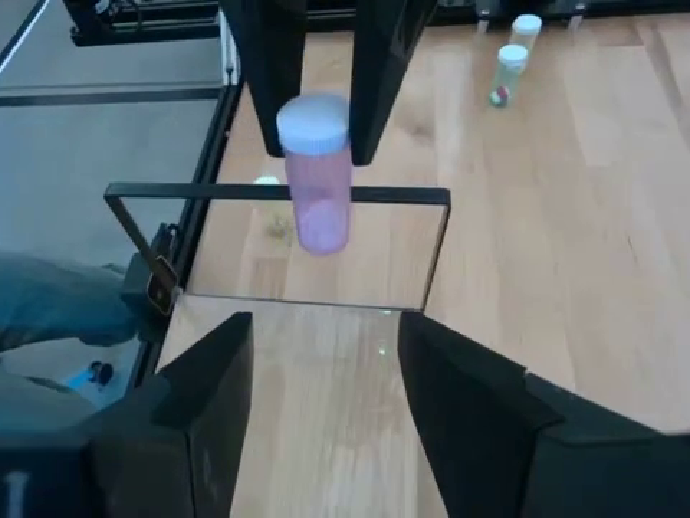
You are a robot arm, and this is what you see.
Moving straight along its axis, the tool tip reaches the level of the pink medicine bottle at <322, 209> after 0.075 m.
In the gripper's own frame, the pink medicine bottle at <322, 209>'s up/down displacement from the approach line is 0.010 m up.
